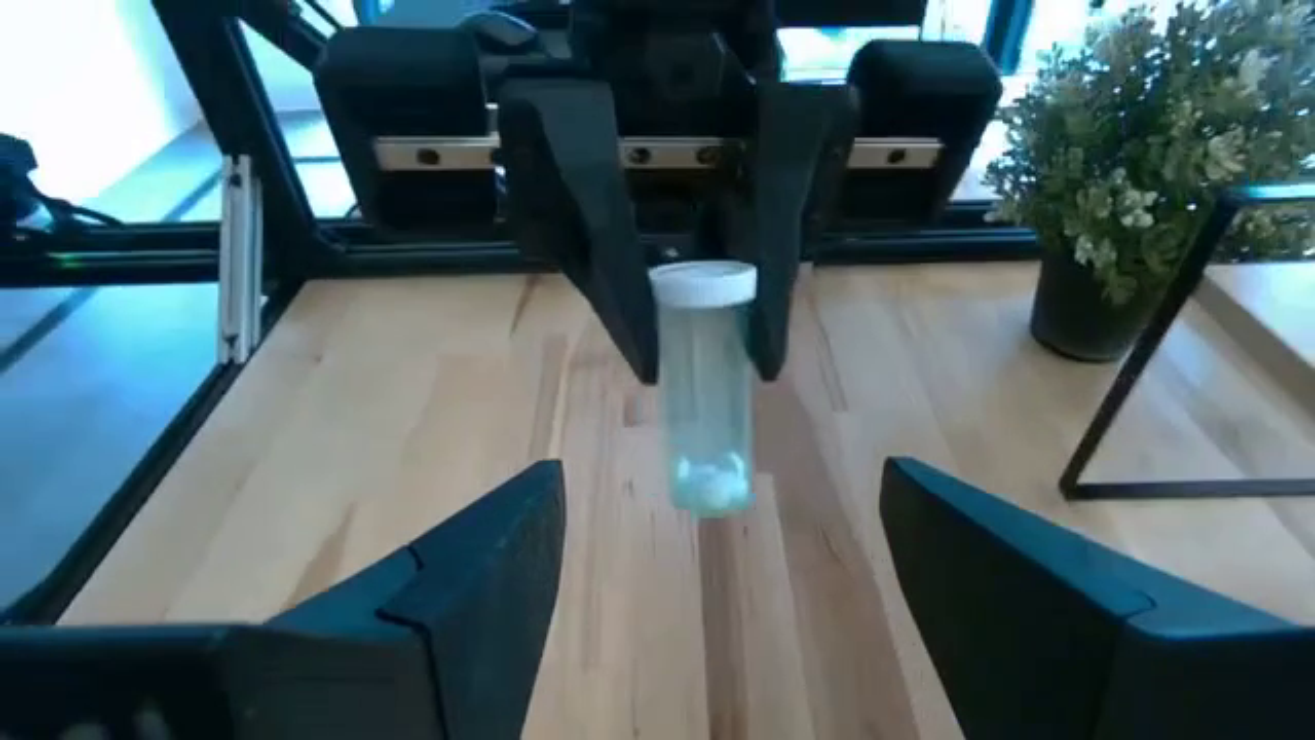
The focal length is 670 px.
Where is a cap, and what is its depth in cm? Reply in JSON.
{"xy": [705, 286], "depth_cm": 15.8}
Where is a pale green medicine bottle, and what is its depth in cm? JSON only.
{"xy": [707, 412], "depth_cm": 16.9}
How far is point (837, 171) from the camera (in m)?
0.19
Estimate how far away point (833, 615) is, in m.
0.32
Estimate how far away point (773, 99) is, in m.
0.18
